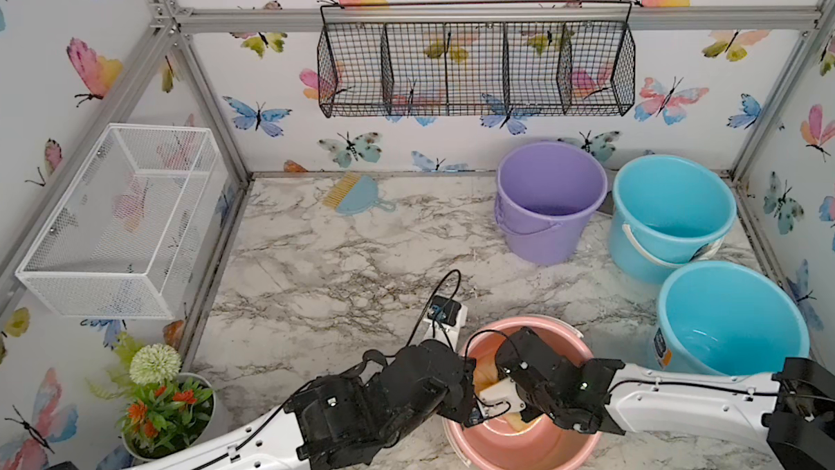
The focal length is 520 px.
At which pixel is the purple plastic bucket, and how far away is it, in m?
(548, 198), 0.964 m
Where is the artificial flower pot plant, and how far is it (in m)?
(166, 403), 0.718 m
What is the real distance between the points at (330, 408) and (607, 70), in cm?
80.1
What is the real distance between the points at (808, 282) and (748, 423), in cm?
71.3
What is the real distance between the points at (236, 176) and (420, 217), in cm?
46.0
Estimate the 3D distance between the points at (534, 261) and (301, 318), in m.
0.473
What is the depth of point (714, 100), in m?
1.120
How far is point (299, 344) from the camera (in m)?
0.964
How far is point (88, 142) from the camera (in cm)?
72.9
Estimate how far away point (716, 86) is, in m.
1.087
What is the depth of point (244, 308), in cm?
101.0
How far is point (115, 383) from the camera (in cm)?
78.6
